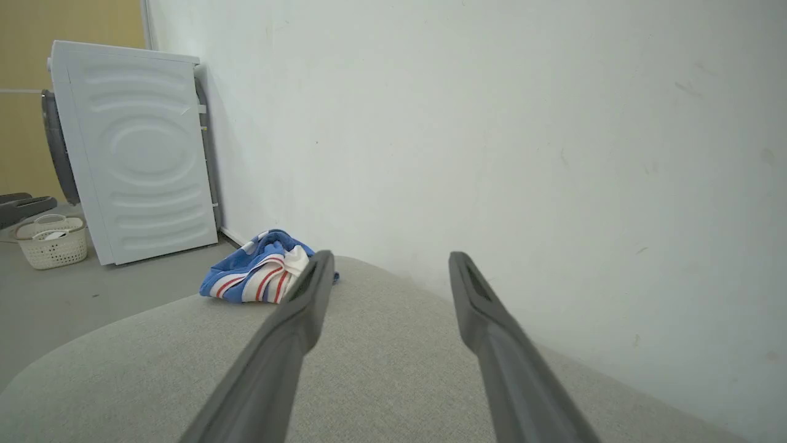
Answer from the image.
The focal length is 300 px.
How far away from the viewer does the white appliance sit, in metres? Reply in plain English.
1.30 m from the camera.
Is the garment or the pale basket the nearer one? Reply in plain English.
That would be the garment.
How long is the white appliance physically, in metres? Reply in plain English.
0.91 m, roughly.
